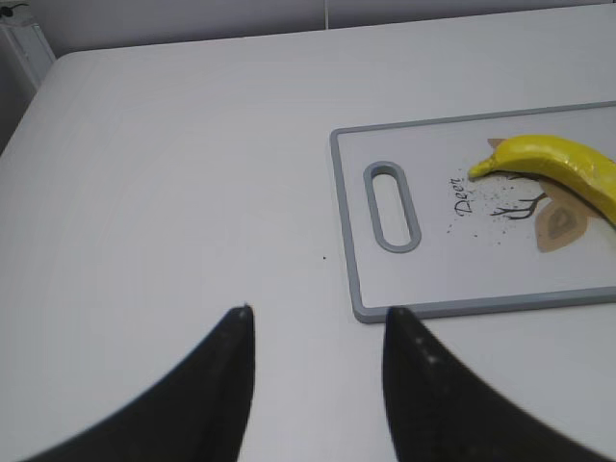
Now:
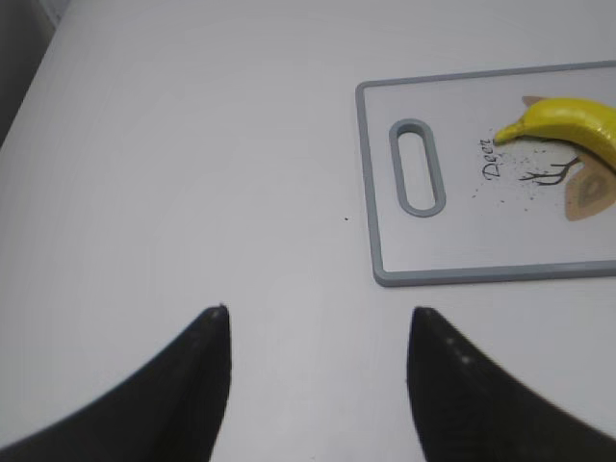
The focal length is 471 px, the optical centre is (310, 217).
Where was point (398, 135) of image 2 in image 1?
[373, 176]
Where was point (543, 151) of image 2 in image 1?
[511, 188]
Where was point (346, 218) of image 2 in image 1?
[323, 258]
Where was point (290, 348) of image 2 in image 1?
[268, 391]
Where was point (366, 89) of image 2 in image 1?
[340, 136]
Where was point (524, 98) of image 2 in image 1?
[489, 140]
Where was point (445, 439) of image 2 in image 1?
on the gripper
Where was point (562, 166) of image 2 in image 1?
[530, 201]
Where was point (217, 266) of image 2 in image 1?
[193, 309]
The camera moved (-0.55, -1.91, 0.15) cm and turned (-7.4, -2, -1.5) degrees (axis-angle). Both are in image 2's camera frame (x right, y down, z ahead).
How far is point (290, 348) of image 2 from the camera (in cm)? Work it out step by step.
In image 1: (268, 391)
Lens distortion: small
With the camera's turn undone = (268, 391) rotated by (7.4, 2, 1.5) degrees = (282, 323)
Disparity in y = 323 - 348 = -25 px
Pixels from centre = 323 - 217 = 106 px
Depth = (focal length * move down - pixels from centre * move ahead) / disparity = (471 * (-1.91) - 106 * 0.15) / (-25) = (-899.61 - 15.9) / (-25) = -915.51 / (-25) = 36.6 cm
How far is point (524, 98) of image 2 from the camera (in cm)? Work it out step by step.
In image 1: (489, 140)
Lens distortion: small
With the camera's turn undone = (489, 140) rotated by (7.4, 2, 1.5) degrees = (517, 79)
Disparity in y = 79 - 98 = -19 px
Pixels from centre = 79 - 217 = -138 px
Depth = (focal length * move down - pixels from centre * move ahead) / disparity = (471 * (-1.91) - (-138) * 0.15) / (-19) = (-899.61 - (-20.7)) / (-19) = -878.91 / (-19) = 46.3 cm
